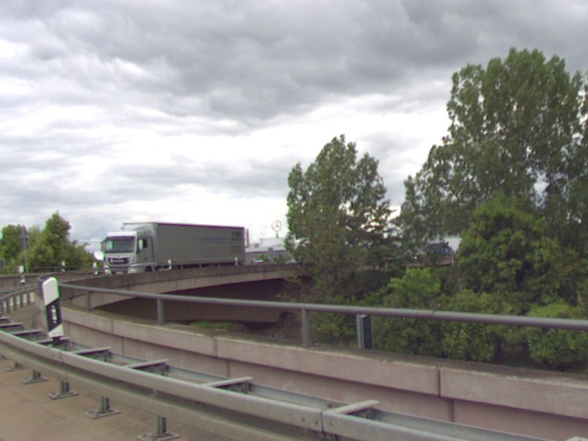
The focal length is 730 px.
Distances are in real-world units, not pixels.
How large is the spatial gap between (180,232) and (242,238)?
987cm

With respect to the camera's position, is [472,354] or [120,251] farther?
[120,251]

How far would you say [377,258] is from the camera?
6430cm

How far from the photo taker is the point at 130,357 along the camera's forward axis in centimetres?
950

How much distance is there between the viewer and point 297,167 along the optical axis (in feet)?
221

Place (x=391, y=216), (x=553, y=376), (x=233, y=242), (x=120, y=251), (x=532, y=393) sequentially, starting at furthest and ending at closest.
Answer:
(x=391, y=216) → (x=233, y=242) → (x=120, y=251) → (x=553, y=376) → (x=532, y=393)

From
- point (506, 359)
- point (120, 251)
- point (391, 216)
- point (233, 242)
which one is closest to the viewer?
point (506, 359)

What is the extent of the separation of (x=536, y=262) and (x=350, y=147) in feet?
77.3

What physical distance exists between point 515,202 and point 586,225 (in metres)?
7.31

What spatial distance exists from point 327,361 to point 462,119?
71.7ft

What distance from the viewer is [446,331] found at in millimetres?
45984

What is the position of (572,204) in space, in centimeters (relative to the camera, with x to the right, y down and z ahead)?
(2155, -126, 5427)

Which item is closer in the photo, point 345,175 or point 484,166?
point 484,166

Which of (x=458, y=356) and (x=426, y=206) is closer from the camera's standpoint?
(x=458, y=356)

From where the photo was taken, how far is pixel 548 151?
5604 cm

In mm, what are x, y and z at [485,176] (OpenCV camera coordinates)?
(14906, -3393, 55564)

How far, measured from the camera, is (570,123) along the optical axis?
6442 cm

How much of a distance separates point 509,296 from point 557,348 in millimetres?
5992

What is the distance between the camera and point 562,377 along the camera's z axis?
43.3 m

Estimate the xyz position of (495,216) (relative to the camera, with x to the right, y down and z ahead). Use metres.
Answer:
(14.03, -0.30, 49.38)

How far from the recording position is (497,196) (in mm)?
51450

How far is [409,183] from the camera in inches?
2695

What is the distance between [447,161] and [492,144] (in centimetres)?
753
